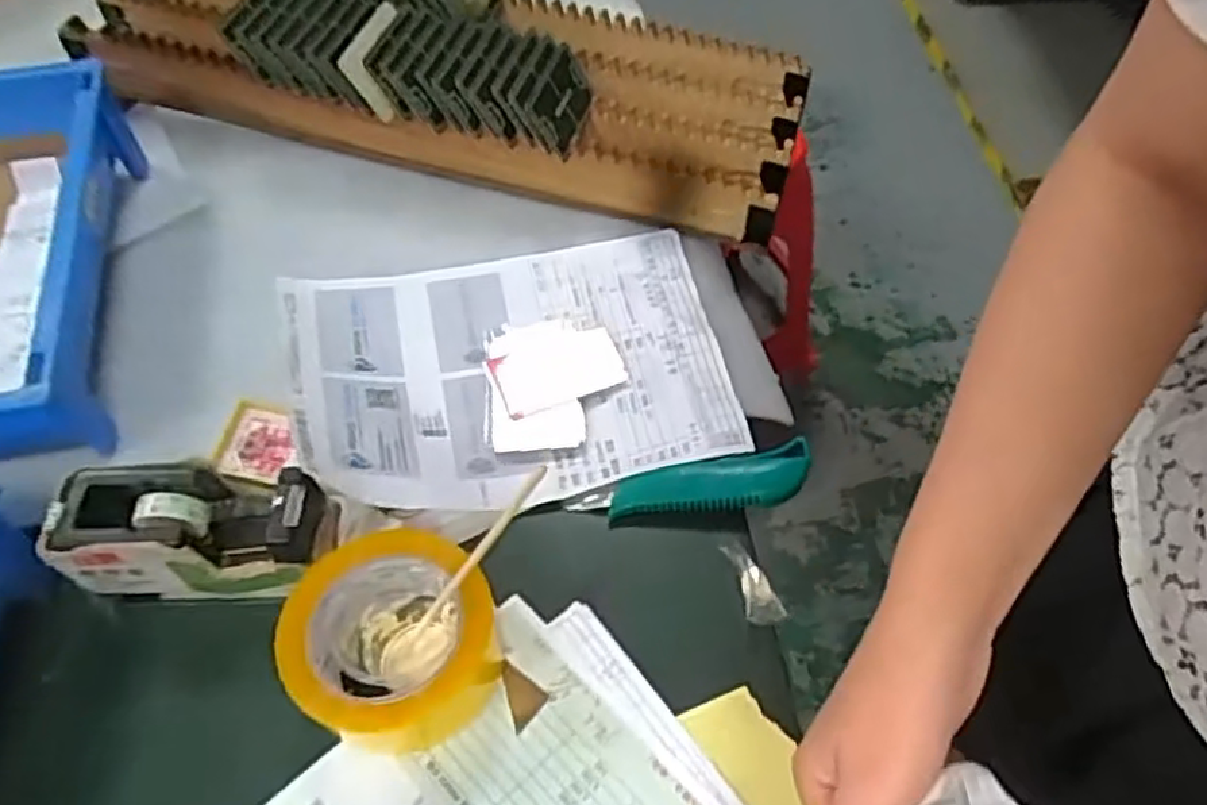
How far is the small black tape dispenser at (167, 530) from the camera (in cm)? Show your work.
Edges: (39, 530), (337, 530)
Physical size across the line of sight ≈ 17.0 cm
Size in the image = 337 − 39 = 298 px
Focal length ≈ 910 px
Distance from the camera = focal length × physical size ÷ size in the image = 910 × 17.0 ÷ 298 = 51.9 cm
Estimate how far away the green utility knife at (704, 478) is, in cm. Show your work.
Edges: (565, 507), (811, 453)
Physical size across the line of sight ≈ 16.0 cm
Size in the image = √((811 − 565)² + (507 − 453)²) = 252 px
Distance from the camera = focal length × physical size ÷ size in the image = 910 × 16.0 ÷ 252 = 57.8 cm
